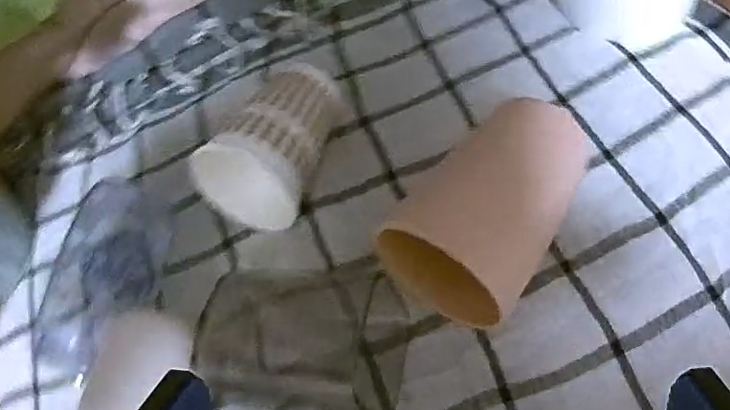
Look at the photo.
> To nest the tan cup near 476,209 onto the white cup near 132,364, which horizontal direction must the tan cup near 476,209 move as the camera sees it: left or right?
Left.
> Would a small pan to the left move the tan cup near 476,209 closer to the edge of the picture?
Yes.
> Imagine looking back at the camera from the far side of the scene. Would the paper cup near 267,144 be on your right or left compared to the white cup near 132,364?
Left.
